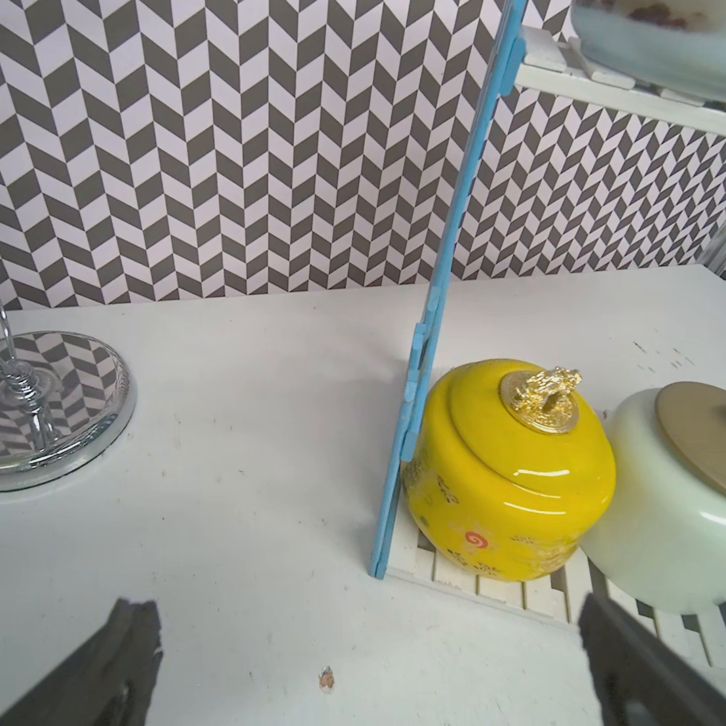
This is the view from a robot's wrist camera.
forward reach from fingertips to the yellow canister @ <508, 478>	14.5 cm
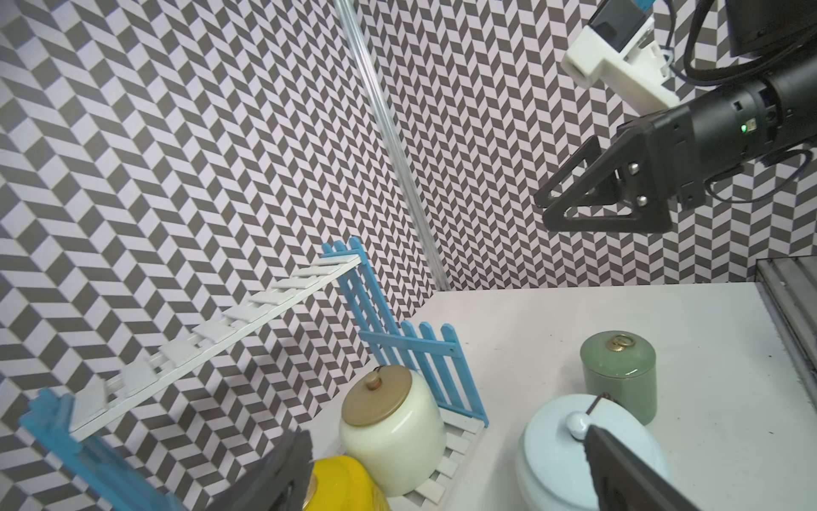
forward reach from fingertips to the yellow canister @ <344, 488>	10.2 cm
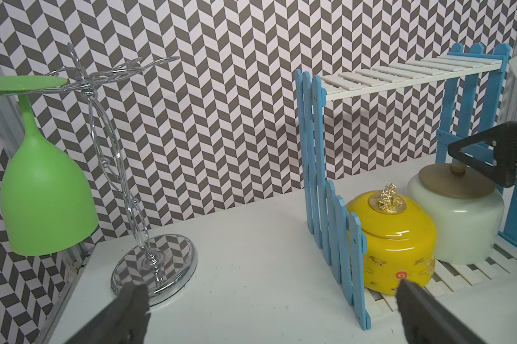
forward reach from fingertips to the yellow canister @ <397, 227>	19.8 cm
